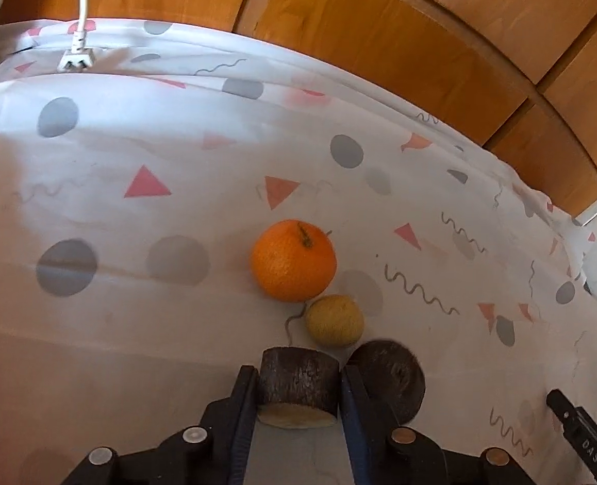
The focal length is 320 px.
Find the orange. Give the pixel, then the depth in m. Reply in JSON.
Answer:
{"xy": [293, 260], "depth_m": 0.135}

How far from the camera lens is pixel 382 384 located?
0.12 m

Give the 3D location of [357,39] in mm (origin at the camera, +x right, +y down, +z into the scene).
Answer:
(66, -238, 309)

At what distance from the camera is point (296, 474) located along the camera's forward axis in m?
0.10

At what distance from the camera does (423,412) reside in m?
0.14

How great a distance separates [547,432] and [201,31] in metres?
0.51

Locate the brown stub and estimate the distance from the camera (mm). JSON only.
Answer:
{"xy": [296, 386], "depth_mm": 93}

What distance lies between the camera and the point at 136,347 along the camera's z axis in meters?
0.11

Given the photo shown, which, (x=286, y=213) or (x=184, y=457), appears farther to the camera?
(x=286, y=213)

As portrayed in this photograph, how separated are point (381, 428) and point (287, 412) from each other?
0.04 m

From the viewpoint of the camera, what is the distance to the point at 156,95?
185 millimetres

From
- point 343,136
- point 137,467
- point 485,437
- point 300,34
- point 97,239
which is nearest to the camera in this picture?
point 137,467

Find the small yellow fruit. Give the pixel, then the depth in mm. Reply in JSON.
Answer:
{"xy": [333, 319], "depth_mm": 138}

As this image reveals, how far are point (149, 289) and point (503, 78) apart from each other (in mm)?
473

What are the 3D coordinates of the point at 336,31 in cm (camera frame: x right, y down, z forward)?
(4.3, -24.3, 30.1)

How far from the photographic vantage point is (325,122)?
0.25 meters

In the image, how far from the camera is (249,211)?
0.18 metres

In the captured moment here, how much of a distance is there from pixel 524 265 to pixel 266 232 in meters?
0.30

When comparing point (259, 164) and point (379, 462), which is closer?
point (379, 462)

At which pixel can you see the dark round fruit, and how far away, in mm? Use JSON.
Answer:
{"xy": [395, 383], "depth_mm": 125}

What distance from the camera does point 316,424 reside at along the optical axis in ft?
0.34
